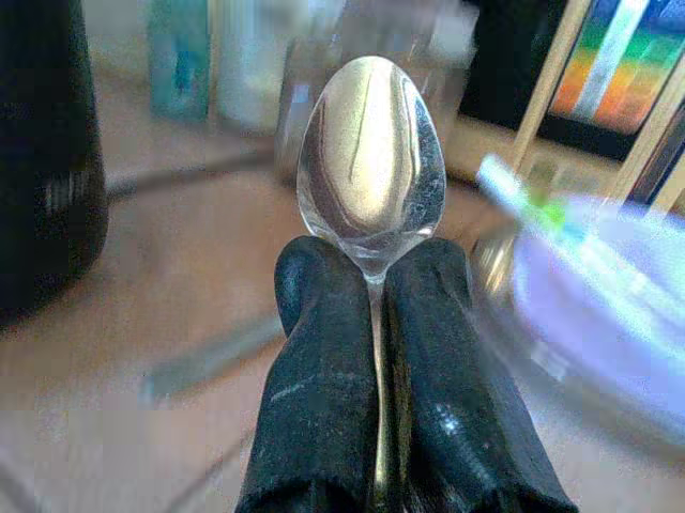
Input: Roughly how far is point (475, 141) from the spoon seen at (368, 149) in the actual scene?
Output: 31.0 centimeters.
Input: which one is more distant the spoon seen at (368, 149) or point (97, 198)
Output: Point (97, 198).
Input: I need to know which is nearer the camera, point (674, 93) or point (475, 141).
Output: Point (674, 93).
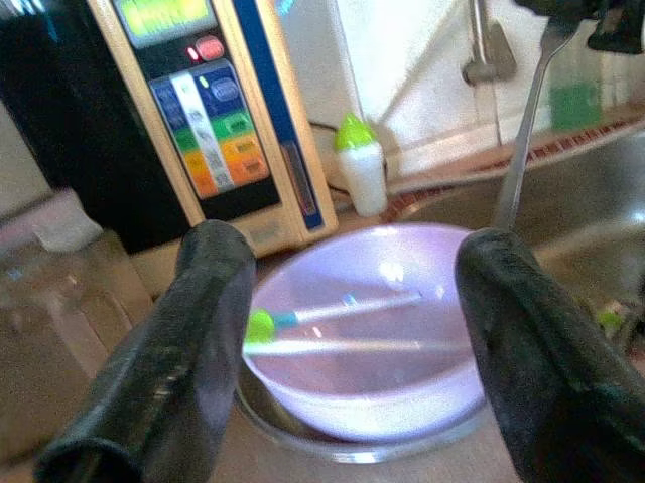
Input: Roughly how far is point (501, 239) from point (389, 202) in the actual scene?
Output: 41.2 centimeters.
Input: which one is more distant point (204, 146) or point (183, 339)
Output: Point (204, 146).
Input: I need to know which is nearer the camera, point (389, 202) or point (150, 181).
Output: Point (150, 181).
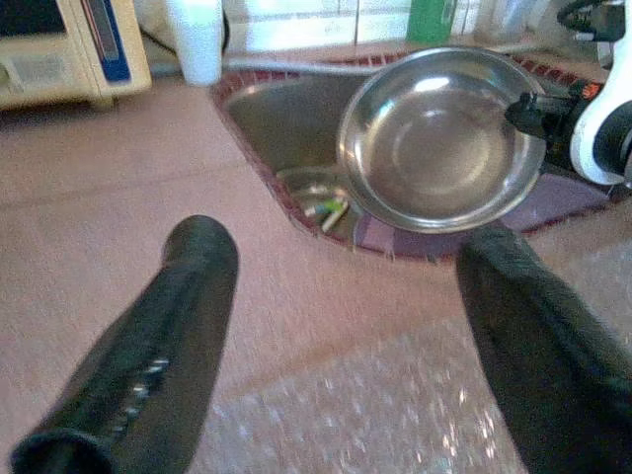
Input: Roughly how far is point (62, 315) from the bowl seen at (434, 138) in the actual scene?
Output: 29.1 centimeters.
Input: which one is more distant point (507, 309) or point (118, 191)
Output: Point (118, 191).
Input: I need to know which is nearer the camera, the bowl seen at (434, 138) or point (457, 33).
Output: The bowl seen at (434, 138).
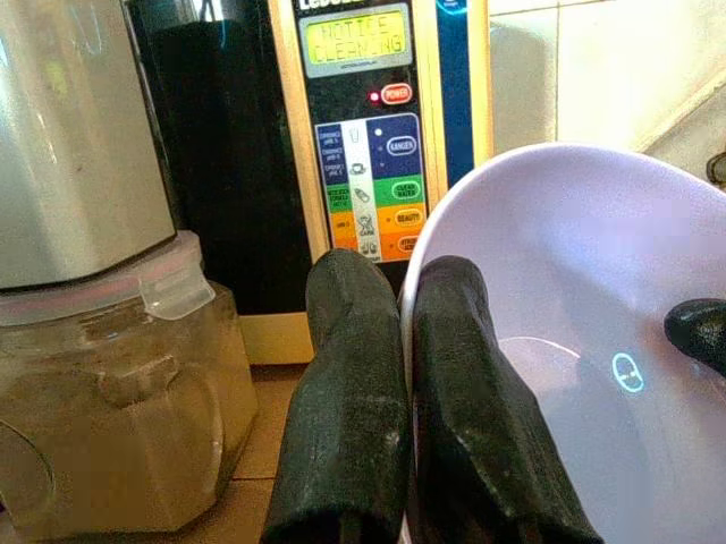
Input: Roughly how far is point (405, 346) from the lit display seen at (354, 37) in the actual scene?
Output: 25.9 centimeters.
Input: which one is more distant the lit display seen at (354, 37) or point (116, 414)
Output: The lit display seen at (354, 37).
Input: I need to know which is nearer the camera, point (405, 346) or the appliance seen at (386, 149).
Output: Point (405, 346).
